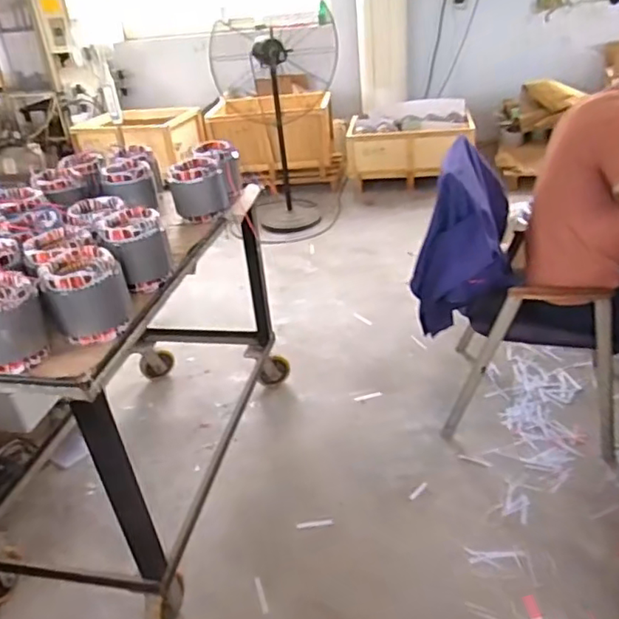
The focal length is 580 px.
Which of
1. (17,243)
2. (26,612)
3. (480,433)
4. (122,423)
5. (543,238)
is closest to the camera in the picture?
(17,243)

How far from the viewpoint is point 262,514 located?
6.070ft

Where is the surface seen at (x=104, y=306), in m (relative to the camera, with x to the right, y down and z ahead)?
(-0.424, -0.007, 1.195)

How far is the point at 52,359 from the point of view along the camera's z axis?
121.7 cm

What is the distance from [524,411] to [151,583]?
1535 mm

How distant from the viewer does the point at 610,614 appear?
1.490 m

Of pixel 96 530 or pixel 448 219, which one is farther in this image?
pixel 96 530

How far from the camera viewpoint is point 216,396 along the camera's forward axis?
2.505m

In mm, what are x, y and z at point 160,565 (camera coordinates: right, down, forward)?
(-364, 626, 1412)

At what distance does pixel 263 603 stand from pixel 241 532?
10.06 inches

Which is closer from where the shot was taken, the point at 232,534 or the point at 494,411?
the point at 232,534

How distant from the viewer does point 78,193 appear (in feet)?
5.962

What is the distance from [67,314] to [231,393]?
4.650 ft

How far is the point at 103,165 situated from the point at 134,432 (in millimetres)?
1218

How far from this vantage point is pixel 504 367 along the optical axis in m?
2.501

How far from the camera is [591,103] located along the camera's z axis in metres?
1.559

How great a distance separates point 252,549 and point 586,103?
160.9 centimetres

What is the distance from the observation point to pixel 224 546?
175.6 centimetres

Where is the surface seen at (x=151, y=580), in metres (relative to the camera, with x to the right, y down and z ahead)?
(-0.383, 0.657, 1.400)

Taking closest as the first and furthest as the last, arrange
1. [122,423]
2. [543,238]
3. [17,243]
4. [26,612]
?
[17,243], [26,612], [543,238], [122,423]

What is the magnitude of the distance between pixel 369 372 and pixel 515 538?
2.902ft

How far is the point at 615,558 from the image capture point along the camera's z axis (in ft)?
5.702

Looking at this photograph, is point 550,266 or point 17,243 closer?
point 17,243
